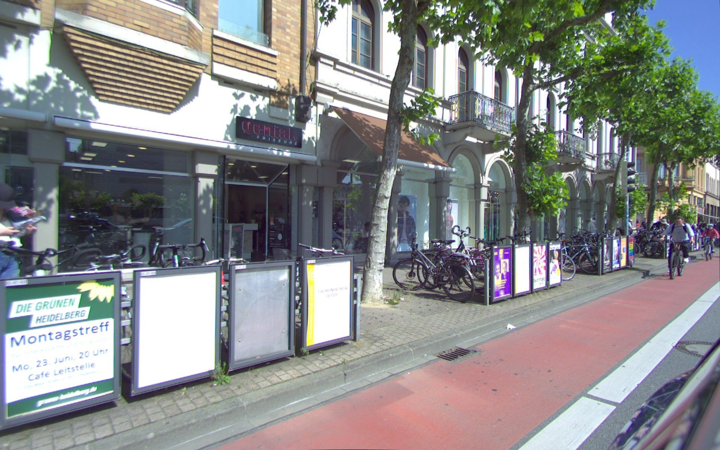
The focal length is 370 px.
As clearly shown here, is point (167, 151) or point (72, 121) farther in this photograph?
point (167, 151)

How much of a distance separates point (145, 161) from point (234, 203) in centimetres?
815

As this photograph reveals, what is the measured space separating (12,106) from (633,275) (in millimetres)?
14057

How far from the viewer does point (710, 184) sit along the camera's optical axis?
171ft

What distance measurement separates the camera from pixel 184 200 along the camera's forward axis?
8702 millimetres

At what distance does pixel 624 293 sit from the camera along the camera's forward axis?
813cm

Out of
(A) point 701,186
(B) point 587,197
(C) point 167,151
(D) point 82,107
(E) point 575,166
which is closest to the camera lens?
(D) point 82,107

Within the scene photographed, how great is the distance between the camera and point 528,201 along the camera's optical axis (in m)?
10.1

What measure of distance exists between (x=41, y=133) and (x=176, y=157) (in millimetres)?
2868

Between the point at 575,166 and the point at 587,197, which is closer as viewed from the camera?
the point at 575,166

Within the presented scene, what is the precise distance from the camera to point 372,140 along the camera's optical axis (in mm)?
8388

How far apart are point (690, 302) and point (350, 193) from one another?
8.72 m

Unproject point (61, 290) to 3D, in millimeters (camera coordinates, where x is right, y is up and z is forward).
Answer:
(-4893, -1118, 6202)

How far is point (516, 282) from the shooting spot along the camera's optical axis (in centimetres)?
684

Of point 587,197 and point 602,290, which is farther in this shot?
point 587,197

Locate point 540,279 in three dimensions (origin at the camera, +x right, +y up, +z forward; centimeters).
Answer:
(372, -115, 749)

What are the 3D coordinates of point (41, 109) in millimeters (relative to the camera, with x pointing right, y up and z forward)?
(-4978, 1696, 5910)

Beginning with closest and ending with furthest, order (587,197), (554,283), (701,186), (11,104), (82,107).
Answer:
1. (11,104)
2. (82,107)
3. (554,283)
4. (587,197)
5. (701,186)

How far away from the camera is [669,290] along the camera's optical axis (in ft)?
27.2

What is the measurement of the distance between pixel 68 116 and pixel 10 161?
1.41m

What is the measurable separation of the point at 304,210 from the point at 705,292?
9149 mm

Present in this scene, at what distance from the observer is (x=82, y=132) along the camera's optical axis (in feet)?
20.6

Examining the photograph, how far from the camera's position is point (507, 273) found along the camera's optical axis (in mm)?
6652
